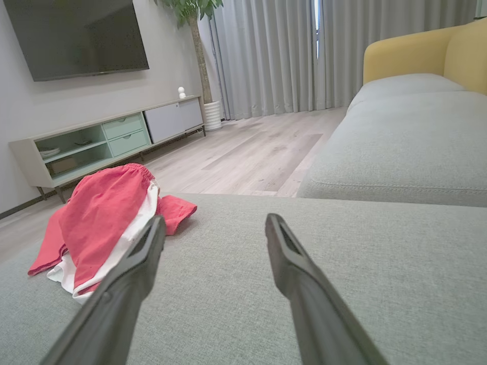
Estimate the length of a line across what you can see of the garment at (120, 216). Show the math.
True size: about 20.5 cm
Edges: (63, 288), (153, 176)
Size in pixels = sqrt((153 - 63)^2 + (288 - 176)^2) = 144 px
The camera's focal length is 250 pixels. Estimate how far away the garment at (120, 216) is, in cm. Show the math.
Distance from the camera = focal length * true size / size in pixels = 250 * 20.5 / 144 = 35.6 cm
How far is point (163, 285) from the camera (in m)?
0.281
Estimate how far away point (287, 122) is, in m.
2.919
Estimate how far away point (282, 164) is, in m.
1.679
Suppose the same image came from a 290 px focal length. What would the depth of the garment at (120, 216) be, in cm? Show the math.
Distance from the camera = focal length * true size / size in pixels = 290 * 20.5 / 144 = 41.3 cm
